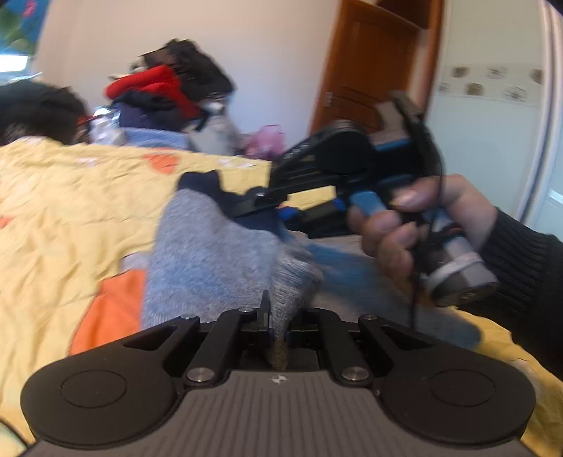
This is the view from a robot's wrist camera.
Pixel x=130, y=90 from the yellow bedspread at x=70, y=211, distance, in centimetres? Answer "None" if you can't see it.
Answer: 157 cm
How far does pixel x=89, y=219 sit from the wooden door at x=369, y=70, in centimetres? Answer "None" if you can't see it.
Answer: 262 cm
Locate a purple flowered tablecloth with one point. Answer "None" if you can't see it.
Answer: None
